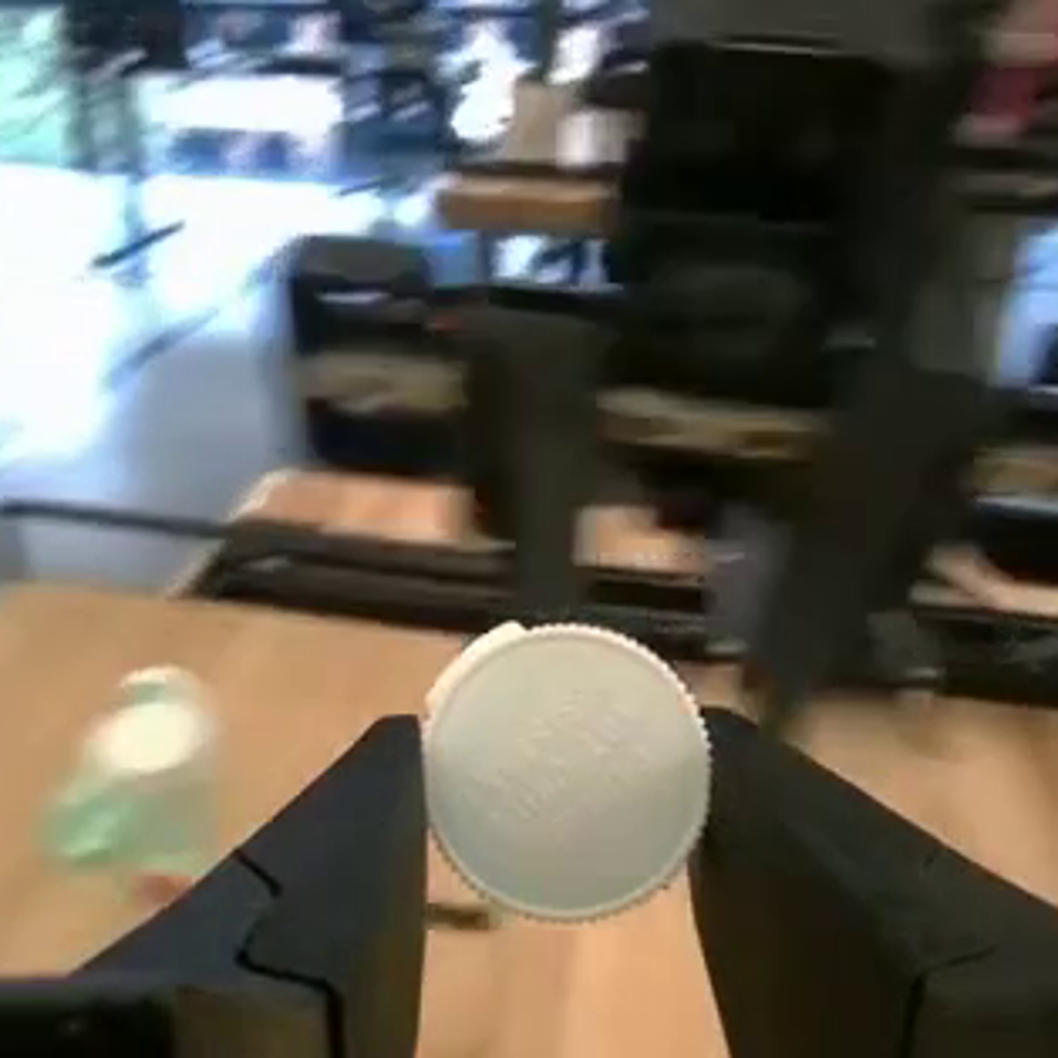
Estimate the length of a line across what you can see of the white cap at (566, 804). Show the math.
Real span ≈ 2.6 cm
Opposite edges: (566, 628), (566, 918)
Span in pixels = 918 - 628 = 290 px
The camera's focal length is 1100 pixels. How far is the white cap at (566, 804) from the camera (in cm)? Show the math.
Distance from the camera = focal length · real span / span in pixels = 1100 · 2.6 / 290 = 9.9 cm
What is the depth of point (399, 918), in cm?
8.6
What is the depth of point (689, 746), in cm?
9.7
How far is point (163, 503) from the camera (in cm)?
258.2
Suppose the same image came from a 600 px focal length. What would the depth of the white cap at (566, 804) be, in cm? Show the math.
Distance from the camera = focal length · real span / span in pixels = 600 · 2.6 / 290 = 5.4 cm
